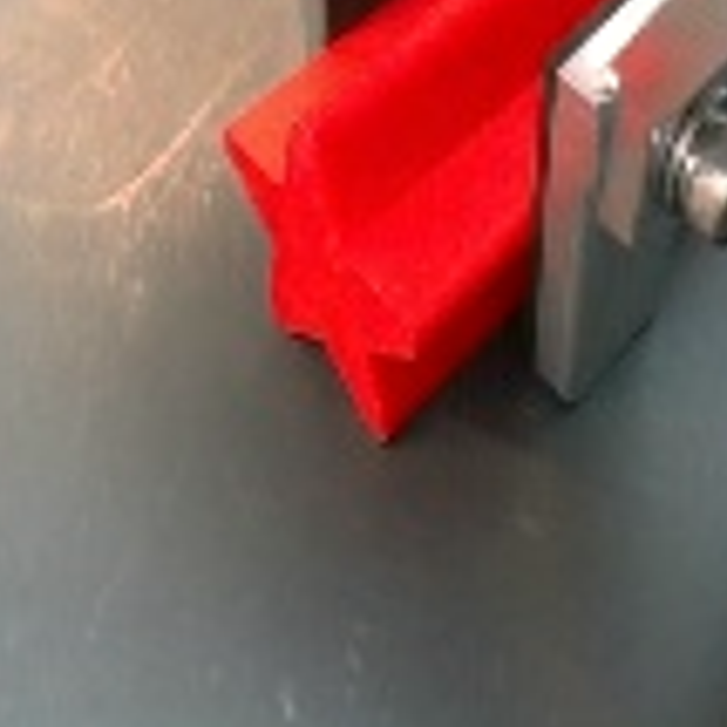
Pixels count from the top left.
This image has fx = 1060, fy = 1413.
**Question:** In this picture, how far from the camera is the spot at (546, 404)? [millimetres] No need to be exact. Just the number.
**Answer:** 137

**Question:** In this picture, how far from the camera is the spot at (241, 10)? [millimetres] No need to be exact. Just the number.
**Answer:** 177

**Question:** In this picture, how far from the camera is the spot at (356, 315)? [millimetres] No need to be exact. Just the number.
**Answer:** 130

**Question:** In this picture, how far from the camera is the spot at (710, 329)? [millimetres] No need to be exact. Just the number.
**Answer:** 142

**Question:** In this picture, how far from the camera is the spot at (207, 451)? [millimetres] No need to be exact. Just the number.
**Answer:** 137

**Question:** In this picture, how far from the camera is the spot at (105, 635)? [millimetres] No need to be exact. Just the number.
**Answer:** 126

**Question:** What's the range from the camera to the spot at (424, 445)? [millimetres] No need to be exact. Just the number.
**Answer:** 135

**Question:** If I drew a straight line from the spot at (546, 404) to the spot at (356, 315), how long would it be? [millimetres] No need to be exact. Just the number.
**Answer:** 27

